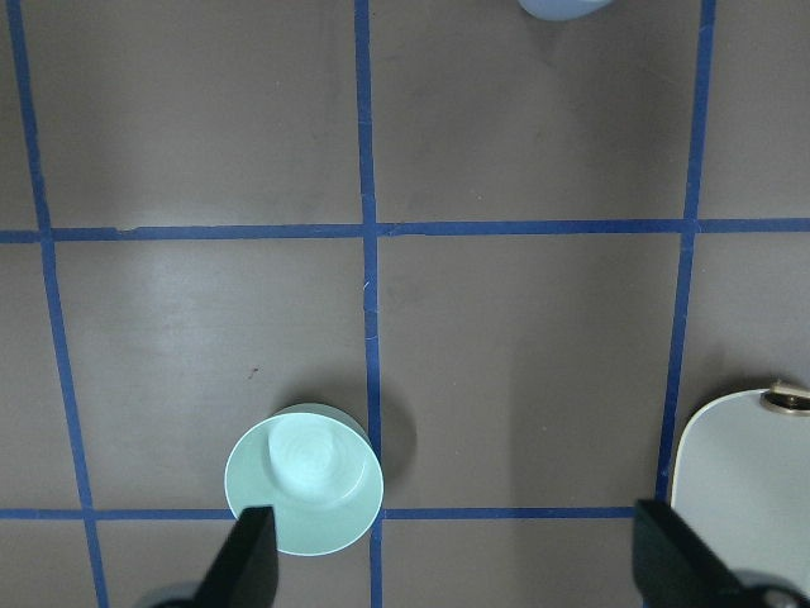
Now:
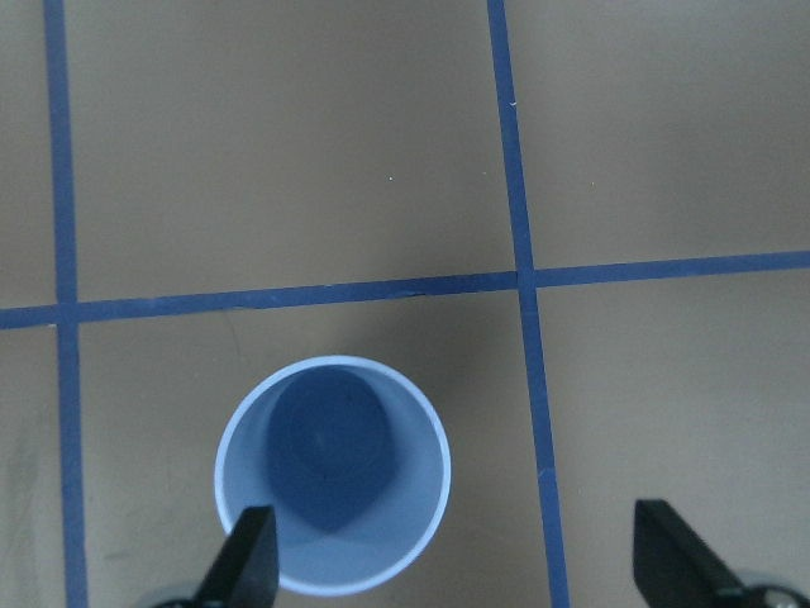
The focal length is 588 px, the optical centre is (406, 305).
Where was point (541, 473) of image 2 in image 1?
[702, 29]
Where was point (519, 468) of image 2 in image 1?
[685, 23]
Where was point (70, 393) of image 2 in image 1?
out of view
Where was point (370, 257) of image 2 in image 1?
out of view
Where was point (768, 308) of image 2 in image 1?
out of view
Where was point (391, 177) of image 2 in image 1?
out of view
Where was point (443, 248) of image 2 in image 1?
out of view
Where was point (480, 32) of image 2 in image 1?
out of view
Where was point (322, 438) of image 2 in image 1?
out of view
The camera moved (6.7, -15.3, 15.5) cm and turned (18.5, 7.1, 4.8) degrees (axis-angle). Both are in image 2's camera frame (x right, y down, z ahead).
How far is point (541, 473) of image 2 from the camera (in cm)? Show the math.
Match in image 1: (702, 29)
Lens distortion: small
With the camera's turn undone = (702, 29) rotated by (-18.5, -7.1, -4.8) degrees = (580, 227)
Shift in y = 227 - 473 = -246 px
Pixels from centre = 227 - 305 = -78 px
Depth = (focal length · move down - pixels from centre · move ahead) / shift = (588 · (-15.3) - (-78) · 15.5) / (-246) = (-8996.4 - (-1209)) / (-246) = -7787.4 / (-246) = 31.7 cm
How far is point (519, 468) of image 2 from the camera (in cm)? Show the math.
Match in image 1: (685, 23)
Lens distortion: small
With the camera's turn undone = (685, 23) rotated by (-18.5, -7.1, -4.8) degrees = (565, 223)
Shift in y = 223 - 468 = -245 px
Pixels from centre = 223 - 305 = -82 px
Depth = (focal length · move down - pixels from centre · move ahead) / shift = (588 · (-15.3) - (-82) · 15.5) / (-245) = (-8996.4 - (-1271)) / (-245) = -7725.4 / (-245) = 31.5 cm
